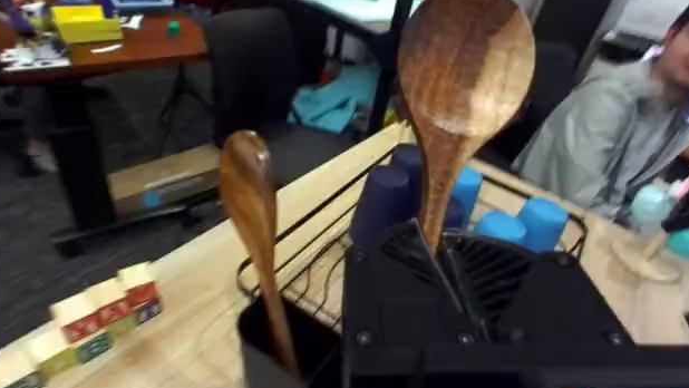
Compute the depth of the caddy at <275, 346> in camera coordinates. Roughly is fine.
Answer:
Somewhere near 35 centimeters.
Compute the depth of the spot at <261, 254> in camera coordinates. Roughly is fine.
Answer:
Somewhere near 33 centimeters.
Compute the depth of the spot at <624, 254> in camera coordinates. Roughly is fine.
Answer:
Somewhere near 68 centimeters.
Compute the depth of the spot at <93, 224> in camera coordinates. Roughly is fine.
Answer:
Somewhere near 154 centimeters.
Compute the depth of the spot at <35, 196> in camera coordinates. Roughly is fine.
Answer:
Somewhere near 178 centimeters.
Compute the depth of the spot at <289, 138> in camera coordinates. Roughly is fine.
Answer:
Somewhere near 162 centimeters.
